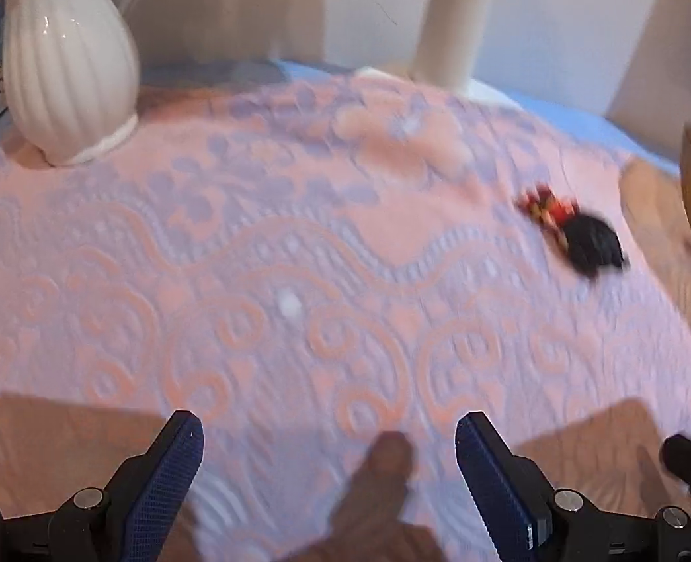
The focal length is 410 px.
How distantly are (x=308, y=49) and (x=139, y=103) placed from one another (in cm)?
17.5

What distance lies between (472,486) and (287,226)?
14.2cm

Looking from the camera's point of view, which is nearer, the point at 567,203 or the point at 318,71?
the point at 567,203

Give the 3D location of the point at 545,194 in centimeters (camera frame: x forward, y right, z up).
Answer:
(21.8, 11.9, 5.2)

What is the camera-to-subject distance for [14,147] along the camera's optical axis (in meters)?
0.219

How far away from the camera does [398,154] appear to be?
0.231 m

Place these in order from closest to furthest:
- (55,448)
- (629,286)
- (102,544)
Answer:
(102,544) < (55,448) < (629,286)

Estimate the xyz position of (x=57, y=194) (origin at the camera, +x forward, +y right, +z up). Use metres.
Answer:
(0.191, -0.168, 0.054)

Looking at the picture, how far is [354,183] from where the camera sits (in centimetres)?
22.0

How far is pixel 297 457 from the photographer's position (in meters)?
0.128

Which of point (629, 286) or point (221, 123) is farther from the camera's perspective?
point (221, 123)

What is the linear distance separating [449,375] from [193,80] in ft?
1.070

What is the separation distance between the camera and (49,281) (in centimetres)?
15.5

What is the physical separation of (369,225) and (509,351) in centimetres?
9.0

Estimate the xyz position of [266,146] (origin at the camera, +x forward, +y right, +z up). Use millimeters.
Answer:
(231, -47, 81)

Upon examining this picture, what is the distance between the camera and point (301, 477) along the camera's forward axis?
0.124m

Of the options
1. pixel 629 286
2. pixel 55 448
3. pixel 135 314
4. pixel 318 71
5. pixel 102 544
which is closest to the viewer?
pixel 102 544

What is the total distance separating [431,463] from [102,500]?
108 mm

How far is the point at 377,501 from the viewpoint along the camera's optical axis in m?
0.122

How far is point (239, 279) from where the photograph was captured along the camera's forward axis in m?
0.171

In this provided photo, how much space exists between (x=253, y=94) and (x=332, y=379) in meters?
0.192

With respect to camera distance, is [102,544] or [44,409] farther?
[44,409]

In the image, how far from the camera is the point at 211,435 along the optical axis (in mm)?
128
